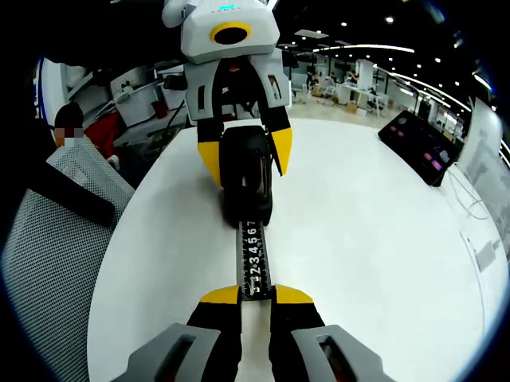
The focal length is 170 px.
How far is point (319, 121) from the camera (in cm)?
40.8
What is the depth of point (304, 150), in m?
0.284
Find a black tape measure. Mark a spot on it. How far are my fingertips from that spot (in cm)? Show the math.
Where the fingertips would meet: pixel (261, 280), depth: about 12.5 cm
Black tape measure: pixel (256, 278), depth: about 12.3 cm
Ahead = object depth - fingertip depth = 12.3 - 12.5 = -0.2 cm
Right of the fingertips: about -0.4 cm
Down from the fingertips: about -0.2 cm
Distance = sqrt(ahead^2 + right^2 + down^2) = sqrt((-0.2)^2 + (-0.4)^2 + (-0.2)^2) = 0.5 cm
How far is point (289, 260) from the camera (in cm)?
14.6
